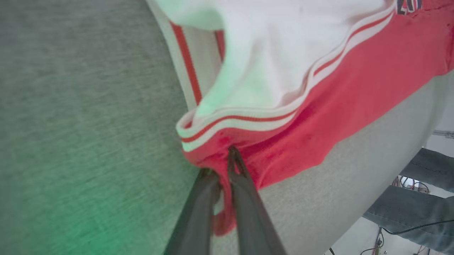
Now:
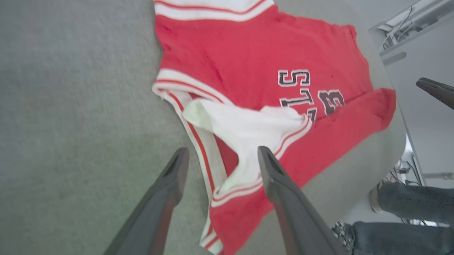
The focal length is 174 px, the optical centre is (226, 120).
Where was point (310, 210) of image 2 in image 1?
on the gripper
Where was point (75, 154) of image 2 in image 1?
out of view
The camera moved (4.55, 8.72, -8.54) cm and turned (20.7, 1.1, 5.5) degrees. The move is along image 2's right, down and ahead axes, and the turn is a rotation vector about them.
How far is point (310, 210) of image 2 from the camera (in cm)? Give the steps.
Match in image 1: it moves with the camera, so can't triangulate
Depth ~ 6.3 cm
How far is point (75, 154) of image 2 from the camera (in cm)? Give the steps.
Match in image 1: out of view, so can't triangulate
Depth ~ 12.6 cm
